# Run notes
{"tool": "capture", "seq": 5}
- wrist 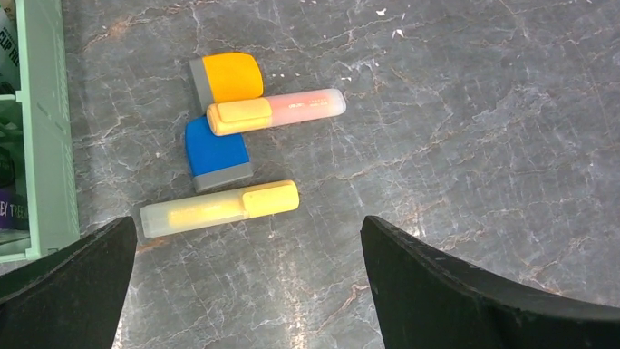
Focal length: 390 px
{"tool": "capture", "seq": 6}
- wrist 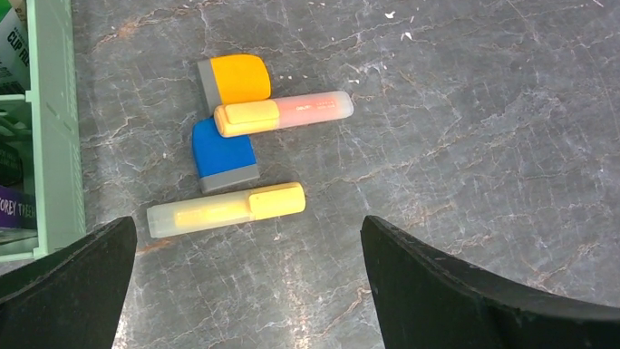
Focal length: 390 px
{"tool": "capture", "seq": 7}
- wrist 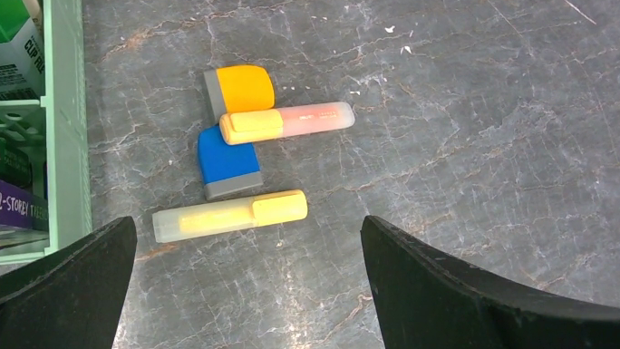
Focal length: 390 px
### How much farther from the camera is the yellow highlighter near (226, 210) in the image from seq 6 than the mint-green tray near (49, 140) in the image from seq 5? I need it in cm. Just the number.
5.9

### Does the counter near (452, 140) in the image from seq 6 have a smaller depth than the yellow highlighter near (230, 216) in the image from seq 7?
Nope.

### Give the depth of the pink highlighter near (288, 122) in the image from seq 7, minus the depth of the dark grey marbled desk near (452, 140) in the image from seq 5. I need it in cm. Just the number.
-5.5

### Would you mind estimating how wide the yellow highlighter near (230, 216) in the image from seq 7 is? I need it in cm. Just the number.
2.4

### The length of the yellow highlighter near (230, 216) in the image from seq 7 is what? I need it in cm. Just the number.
11.6

